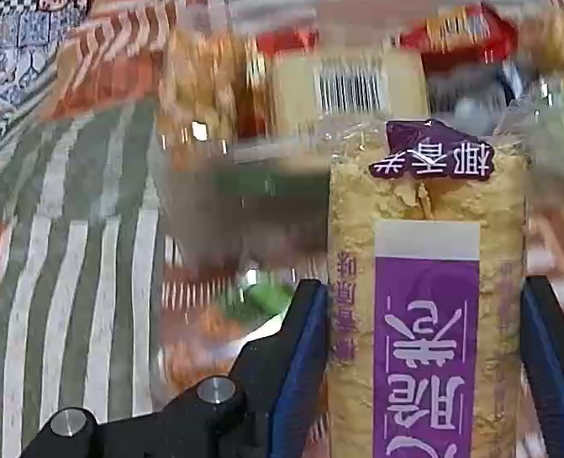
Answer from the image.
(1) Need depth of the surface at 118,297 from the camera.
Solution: 25.9 centimetres
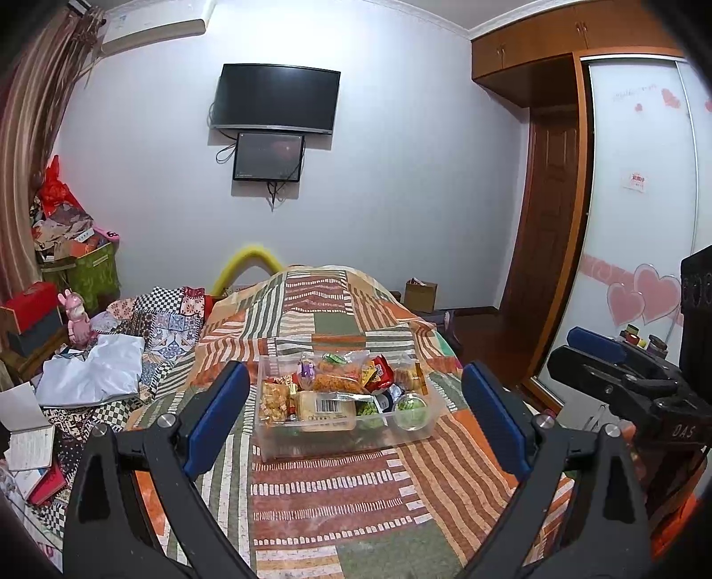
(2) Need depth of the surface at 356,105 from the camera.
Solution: 147.0 centimetres
